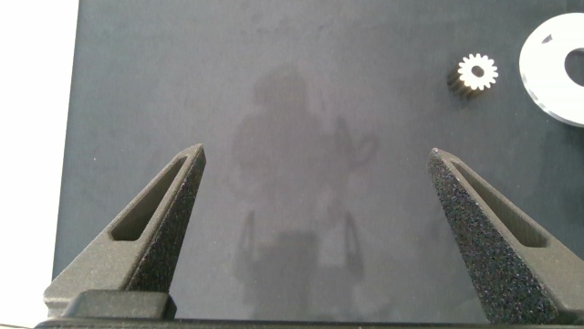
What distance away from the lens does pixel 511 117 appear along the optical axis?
13.12 inches

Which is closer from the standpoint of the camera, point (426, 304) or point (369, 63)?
point (426, 304)

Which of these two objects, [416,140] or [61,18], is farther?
[61,18]

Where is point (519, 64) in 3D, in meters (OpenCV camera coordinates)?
(0.268, -0.117, 0.344)

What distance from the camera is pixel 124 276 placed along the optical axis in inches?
2.63

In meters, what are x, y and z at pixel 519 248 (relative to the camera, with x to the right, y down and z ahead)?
(0.059, 0.022, 0.076)

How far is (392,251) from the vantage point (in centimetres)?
30.7

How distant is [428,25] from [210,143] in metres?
0.29

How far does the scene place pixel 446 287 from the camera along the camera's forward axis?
300mm

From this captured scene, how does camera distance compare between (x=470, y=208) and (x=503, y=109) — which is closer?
(x=470, y=208)

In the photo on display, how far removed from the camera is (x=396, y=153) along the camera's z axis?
1.068 feet

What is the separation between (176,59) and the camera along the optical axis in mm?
344

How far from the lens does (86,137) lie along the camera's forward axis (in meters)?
0.33

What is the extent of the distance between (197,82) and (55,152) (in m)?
0.17

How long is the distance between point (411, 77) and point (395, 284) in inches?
9.05

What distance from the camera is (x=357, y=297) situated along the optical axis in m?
0.30

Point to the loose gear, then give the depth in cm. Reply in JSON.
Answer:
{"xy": [475, 70], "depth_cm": 32.2}

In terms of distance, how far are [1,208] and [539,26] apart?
643 mm
